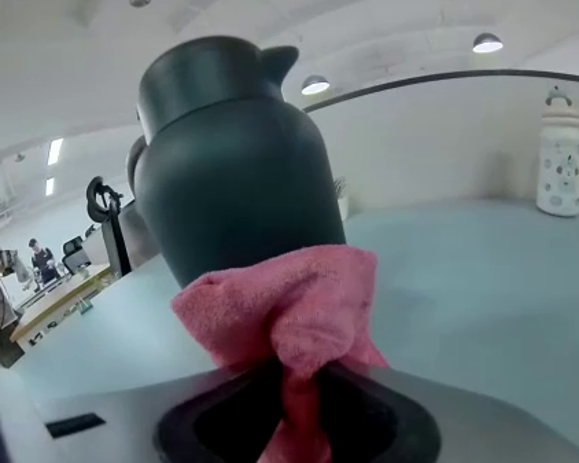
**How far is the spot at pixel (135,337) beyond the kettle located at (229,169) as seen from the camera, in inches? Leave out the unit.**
5.7

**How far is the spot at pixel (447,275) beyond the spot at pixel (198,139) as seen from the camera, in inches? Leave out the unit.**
3.4

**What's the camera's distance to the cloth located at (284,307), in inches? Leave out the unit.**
3.8

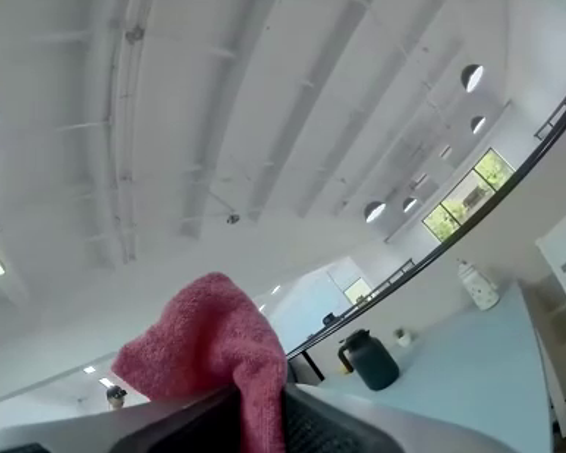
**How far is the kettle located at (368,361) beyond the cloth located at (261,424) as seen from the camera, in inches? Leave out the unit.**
22.5

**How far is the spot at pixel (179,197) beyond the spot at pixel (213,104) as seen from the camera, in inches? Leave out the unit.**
21.0

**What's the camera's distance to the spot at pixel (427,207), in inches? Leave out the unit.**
236.1

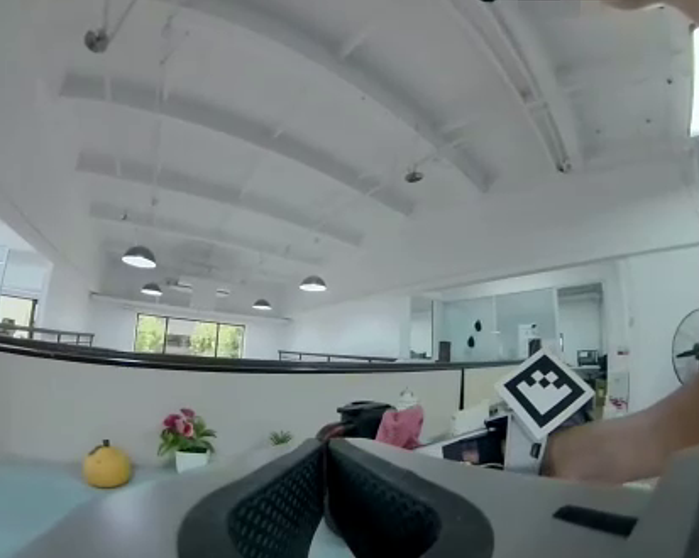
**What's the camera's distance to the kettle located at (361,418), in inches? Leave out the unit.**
13.5

